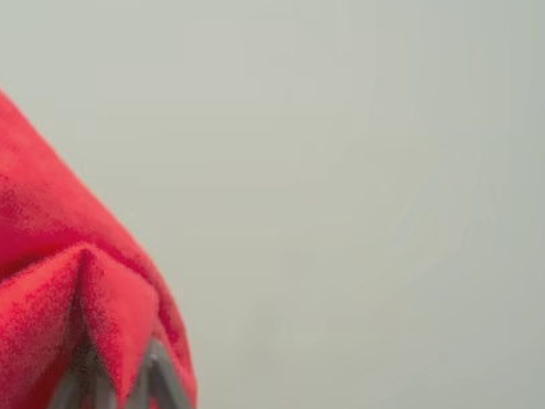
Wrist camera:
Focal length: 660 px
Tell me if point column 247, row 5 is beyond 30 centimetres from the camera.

yes

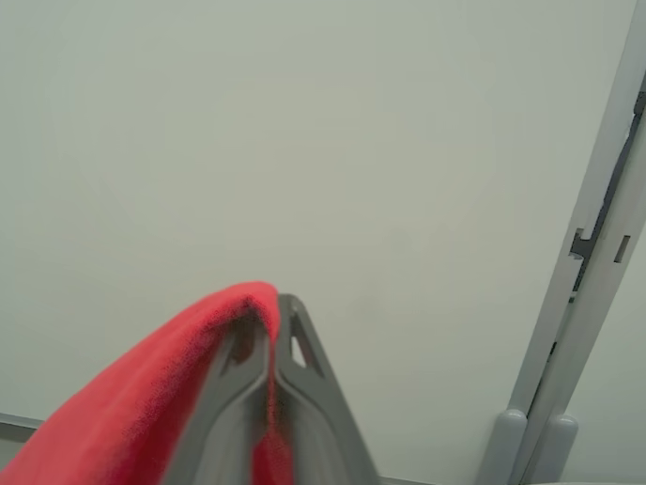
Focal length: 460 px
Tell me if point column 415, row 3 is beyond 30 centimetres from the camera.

yes

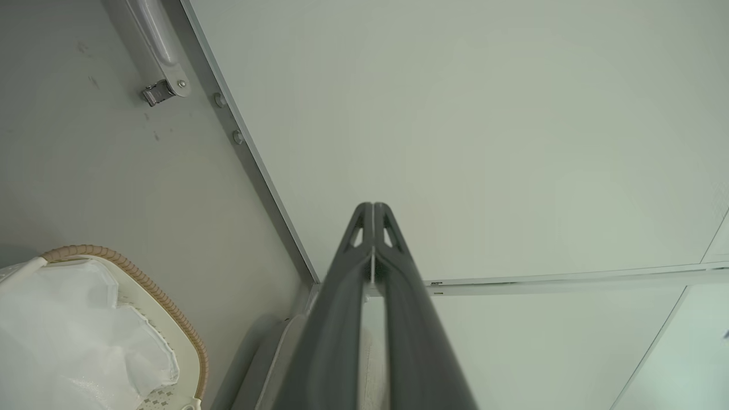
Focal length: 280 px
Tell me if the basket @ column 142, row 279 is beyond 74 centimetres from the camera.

no

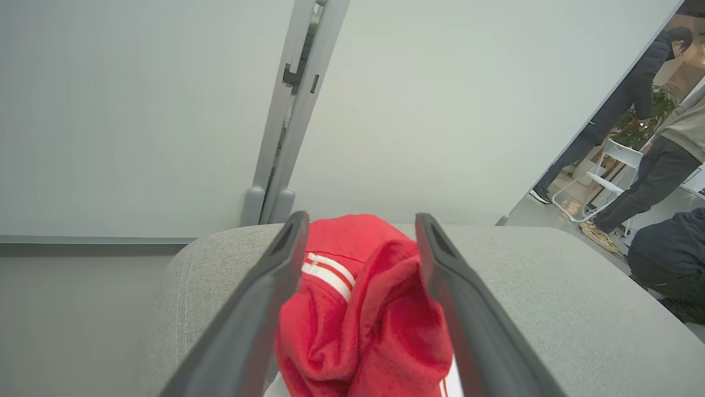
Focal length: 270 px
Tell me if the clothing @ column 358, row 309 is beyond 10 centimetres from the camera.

yes

